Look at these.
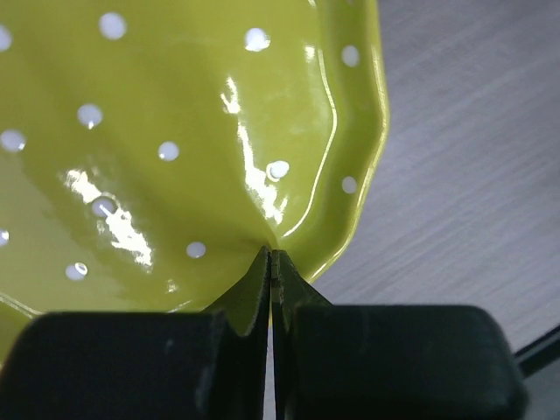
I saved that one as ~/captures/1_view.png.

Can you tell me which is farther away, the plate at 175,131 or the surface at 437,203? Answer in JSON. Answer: {"estimate": "surface at 437,203"}
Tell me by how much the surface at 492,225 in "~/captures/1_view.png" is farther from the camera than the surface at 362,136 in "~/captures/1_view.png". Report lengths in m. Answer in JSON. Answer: {"estimate_m": 0.060}
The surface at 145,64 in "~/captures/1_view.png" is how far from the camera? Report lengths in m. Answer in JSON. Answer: {"estimate_m": 0.120}
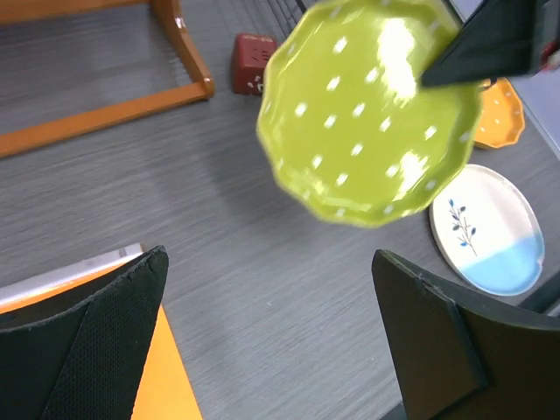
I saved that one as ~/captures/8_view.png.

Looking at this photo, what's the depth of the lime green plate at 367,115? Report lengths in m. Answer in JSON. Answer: {"estimate_m": 0.300}
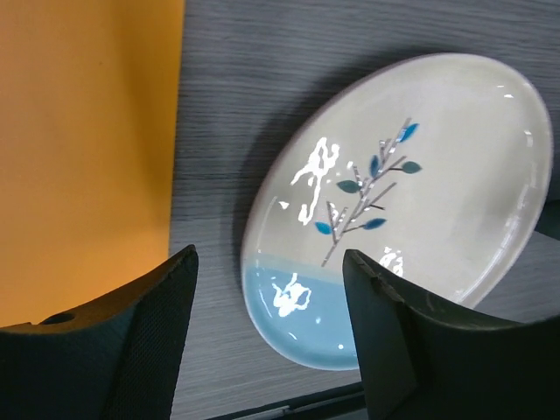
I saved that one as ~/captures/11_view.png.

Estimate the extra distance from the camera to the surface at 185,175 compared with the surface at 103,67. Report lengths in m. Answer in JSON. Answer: {"estimate_m": 0.035}
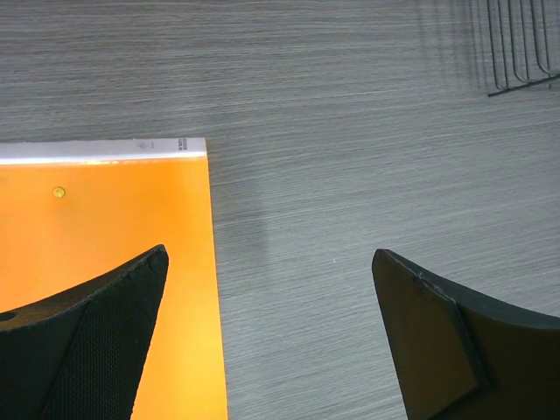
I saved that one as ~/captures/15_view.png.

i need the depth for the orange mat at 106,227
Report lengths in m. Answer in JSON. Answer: {"estimate_m": 0.270}
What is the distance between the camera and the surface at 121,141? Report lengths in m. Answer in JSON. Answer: {"estimate_m": 0.279}
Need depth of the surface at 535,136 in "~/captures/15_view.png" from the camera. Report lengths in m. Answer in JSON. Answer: {"estimate_m": 0.386}
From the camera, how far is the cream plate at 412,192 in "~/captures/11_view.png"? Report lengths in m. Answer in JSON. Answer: {"estimate_m": 0.196}
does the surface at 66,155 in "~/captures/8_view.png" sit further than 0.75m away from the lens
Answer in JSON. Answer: {"estimate": false}
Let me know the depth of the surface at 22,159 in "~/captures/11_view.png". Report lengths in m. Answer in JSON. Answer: {"estimate_m": 0.127}
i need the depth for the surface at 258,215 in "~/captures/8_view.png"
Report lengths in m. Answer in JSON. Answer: {"estimate_m": 0.431}
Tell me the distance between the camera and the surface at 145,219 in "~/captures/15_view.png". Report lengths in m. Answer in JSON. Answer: {"estimate_m": 0.277}
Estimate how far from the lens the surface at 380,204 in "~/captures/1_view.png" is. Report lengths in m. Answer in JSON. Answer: {"estimate_m": 0.173}
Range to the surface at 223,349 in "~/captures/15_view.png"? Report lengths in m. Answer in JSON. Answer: {"estimate_m": 0.297}
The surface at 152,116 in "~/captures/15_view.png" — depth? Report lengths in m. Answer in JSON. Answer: {"estimate_m": 0.289}
